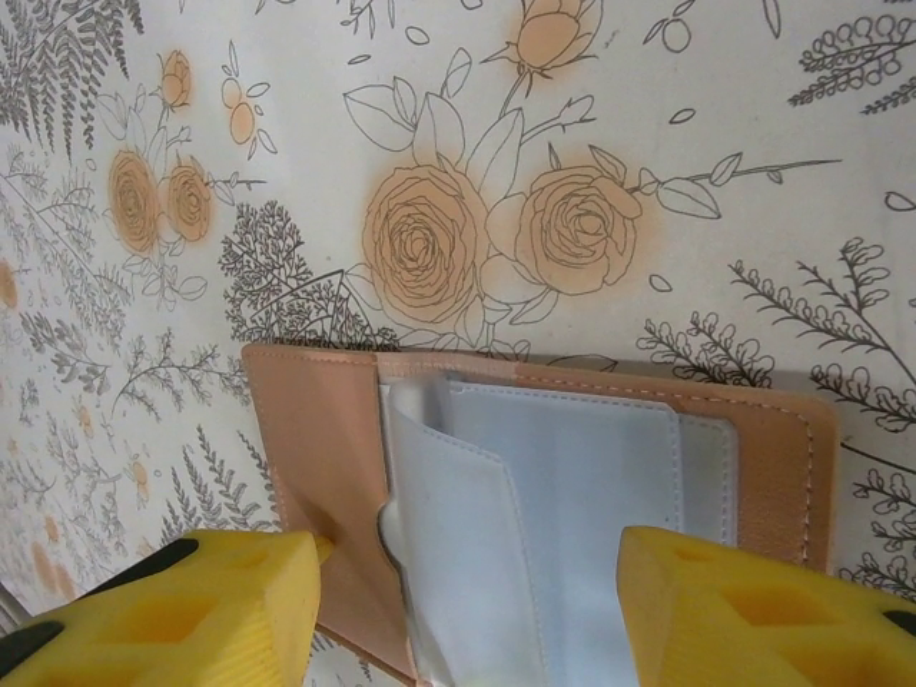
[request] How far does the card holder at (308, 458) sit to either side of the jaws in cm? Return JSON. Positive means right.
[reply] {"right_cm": -4.8}
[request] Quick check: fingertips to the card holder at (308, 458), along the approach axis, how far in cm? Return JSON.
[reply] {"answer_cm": 7.3}
